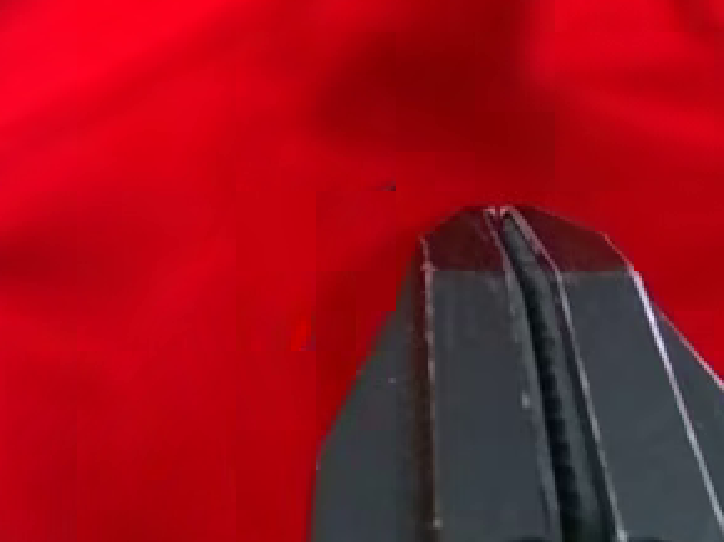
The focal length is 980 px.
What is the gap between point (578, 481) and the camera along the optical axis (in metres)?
0.062

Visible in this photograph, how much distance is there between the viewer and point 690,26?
12.4cm

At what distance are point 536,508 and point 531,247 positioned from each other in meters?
0.026

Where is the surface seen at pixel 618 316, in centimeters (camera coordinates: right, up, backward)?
(1.9, -0.3, -7.1)

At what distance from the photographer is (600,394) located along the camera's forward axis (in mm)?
66

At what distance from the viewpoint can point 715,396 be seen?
67 mm

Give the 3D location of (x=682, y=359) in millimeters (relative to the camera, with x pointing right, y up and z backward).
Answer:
(23, -6, -69)

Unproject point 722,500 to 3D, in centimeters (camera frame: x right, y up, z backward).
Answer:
(2.2, -1.4, -6.1)

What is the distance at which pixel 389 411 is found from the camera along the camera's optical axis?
0.216 feet

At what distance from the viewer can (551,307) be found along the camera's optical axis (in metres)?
0.072

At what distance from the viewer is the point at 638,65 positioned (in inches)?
4.71

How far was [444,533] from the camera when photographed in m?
0.058

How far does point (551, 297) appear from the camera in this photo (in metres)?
0.073
